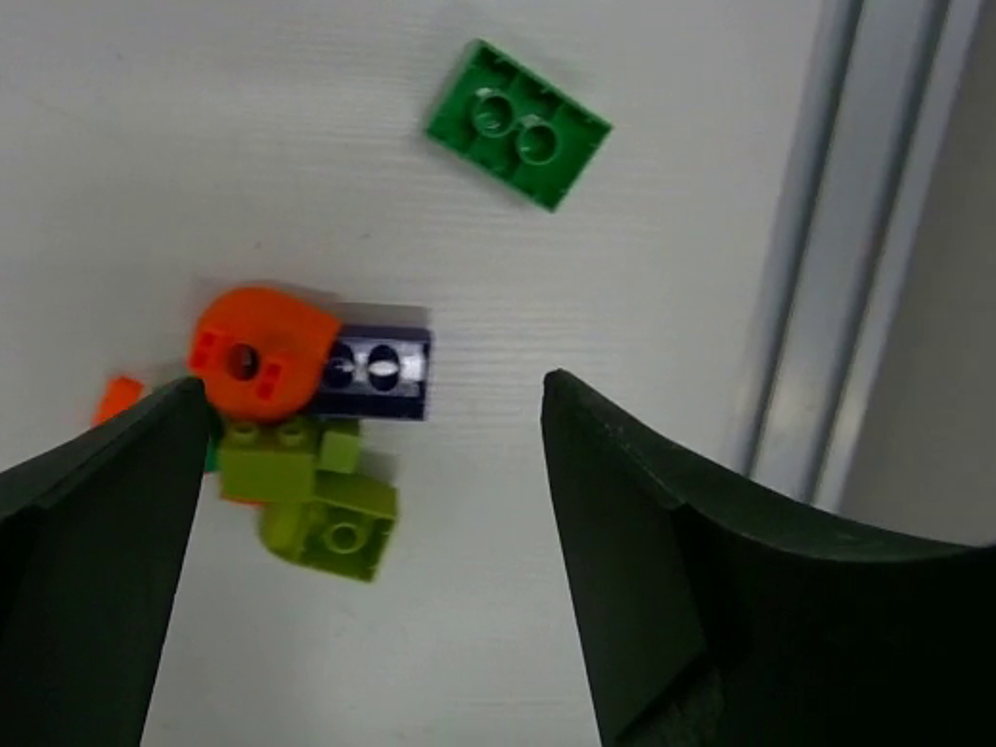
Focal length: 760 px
Along the image's horizontal, which way should someone push the green lego at [500, 115] to move it toward the green brick at [267, 464], left or right?
left
Where should a robot be, right or left of the green brick at [267, 464], to pull it away from the side edge of the picture it's nearest?
right
